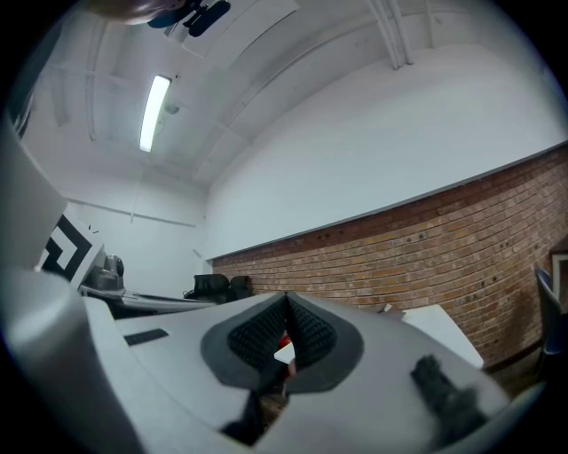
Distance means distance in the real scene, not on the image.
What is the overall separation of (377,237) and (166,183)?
3.750 meters

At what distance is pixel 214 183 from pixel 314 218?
9.094ft

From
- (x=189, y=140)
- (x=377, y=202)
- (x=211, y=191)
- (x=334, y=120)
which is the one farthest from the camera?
(x=211, y=191)

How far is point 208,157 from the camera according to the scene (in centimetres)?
219.4

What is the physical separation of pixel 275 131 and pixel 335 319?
6.754 ft

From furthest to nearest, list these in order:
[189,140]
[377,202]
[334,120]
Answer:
1. [189,140]
2. [334,120]
3. [377,202]

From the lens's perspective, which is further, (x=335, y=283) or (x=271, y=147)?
(x=271, y=147)

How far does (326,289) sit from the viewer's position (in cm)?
100.2

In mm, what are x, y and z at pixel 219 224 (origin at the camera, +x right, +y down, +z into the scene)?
(-1147, -39, 2184)

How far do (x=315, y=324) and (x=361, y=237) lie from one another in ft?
3.263

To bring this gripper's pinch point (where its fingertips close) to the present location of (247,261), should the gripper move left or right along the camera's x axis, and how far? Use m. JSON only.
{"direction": "left", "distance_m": 0.514}

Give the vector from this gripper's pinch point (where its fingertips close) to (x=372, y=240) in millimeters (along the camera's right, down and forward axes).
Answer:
(616, 44, 747)

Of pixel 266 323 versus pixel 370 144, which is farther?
pixel 370 144

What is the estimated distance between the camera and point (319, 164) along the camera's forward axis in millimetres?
1071

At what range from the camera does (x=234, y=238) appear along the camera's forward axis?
5.786 ft

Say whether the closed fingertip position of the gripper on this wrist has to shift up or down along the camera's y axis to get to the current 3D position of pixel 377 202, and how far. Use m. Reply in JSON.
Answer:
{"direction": "up", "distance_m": 0.207}

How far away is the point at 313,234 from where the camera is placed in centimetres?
116.7

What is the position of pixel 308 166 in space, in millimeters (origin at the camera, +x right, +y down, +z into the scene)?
(202, -552, 1148)

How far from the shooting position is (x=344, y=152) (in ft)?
3.073

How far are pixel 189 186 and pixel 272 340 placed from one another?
143.61 inches

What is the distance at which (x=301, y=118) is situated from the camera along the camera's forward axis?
4.377ft

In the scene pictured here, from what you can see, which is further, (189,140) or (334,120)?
(189,140)

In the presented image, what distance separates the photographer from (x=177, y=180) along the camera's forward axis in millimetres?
2540

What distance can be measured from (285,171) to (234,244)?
3.720 feet

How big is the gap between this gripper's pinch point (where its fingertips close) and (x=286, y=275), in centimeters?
125.1

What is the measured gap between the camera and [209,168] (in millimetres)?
2458

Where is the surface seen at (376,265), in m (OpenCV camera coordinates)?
(0.622, 0.265, 0.803)
